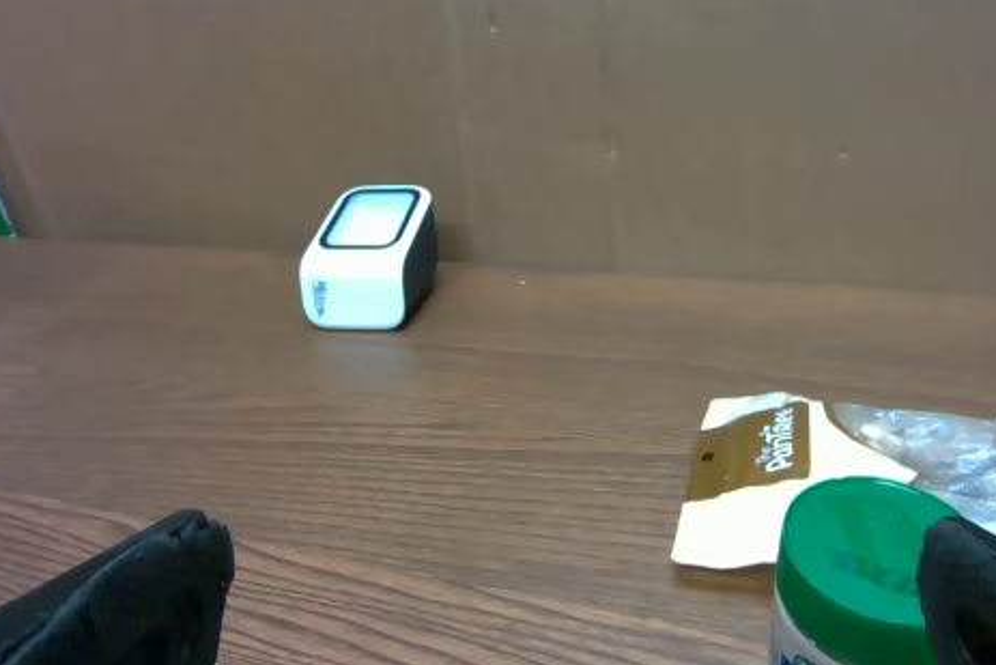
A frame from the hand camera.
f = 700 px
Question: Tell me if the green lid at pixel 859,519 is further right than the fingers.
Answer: yes

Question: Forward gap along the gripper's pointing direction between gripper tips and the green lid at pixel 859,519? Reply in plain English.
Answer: Along the gripper's pointing direction, the green lid at pixel 859,519 lies ahead of the fingertips by 112 millimetres.

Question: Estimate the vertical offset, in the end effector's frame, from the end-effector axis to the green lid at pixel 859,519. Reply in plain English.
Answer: In the gripper's own frame, the vertical correction needed to align with the green lid at pixel 859,519 is 96 millimetres down.

